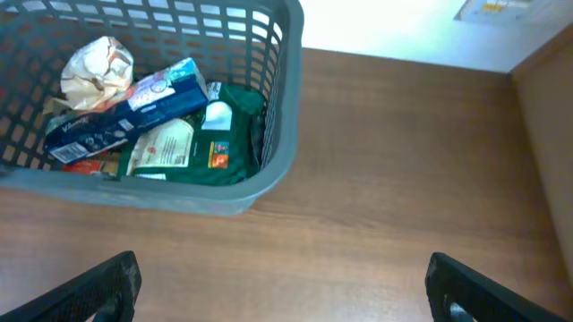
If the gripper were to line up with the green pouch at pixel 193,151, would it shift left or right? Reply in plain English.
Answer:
Relative to my fingers, the green pouch at pixel 193,151 is on my left.
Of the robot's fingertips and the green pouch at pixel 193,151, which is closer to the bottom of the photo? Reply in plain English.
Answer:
The robot's fingertips are closer to the bottom edge than the green pouch at pixel 193,151.
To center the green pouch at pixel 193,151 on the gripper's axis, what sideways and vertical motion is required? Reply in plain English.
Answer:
In the gripper's own frame, pointing the fingers straight at the green pouch at pixel 193,151 calls for a shift of 5.5 in left and 3.9 in down.
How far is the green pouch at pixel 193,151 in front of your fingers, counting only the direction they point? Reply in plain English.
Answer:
The remaining forward travel before the fingers are even with the green pouch at pixel 193,151 is 13.2 in.
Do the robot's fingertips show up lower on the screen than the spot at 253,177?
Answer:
Yes.
